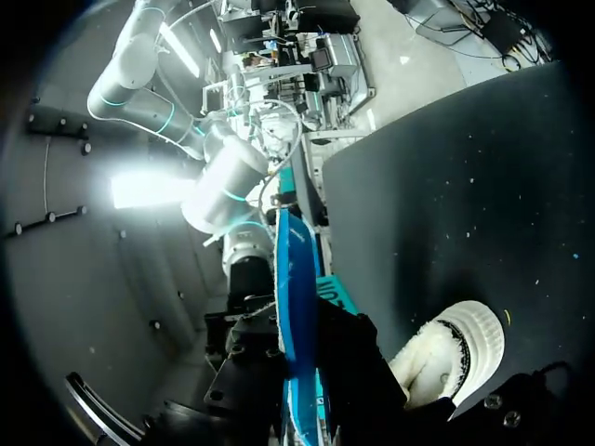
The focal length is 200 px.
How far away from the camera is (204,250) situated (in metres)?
4.07

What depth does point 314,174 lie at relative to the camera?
1.24m

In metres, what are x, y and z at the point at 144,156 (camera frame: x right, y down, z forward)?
(-2.381, -1.079, 2.098)

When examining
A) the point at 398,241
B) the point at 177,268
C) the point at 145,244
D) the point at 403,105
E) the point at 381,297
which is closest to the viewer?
the point at 398,241

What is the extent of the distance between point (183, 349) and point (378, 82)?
4.73 metres

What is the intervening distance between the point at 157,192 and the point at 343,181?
230.5cm

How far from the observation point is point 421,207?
173mm

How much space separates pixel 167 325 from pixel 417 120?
3771 millimetres

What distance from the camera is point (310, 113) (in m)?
2.73

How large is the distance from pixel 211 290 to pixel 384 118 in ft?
15.58

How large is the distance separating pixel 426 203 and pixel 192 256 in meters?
4.23

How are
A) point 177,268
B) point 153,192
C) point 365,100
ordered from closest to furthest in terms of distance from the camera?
point 365,100, point 153,192, point 177,268

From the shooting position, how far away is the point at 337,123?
7.552 feet

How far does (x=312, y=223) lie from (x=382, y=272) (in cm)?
105.5

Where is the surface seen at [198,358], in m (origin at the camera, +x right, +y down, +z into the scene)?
(-1.926, 2.407, 2.666)

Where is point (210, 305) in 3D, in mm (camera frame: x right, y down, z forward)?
(-2135, 1790, 3958)

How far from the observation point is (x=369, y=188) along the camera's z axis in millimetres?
296

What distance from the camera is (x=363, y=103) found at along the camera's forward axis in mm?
1503

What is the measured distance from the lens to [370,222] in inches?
12.47

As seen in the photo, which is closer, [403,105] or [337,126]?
[403,105]

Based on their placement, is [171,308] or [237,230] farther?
[171,308]

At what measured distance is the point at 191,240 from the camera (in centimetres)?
357.6

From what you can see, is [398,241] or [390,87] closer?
[398,241]
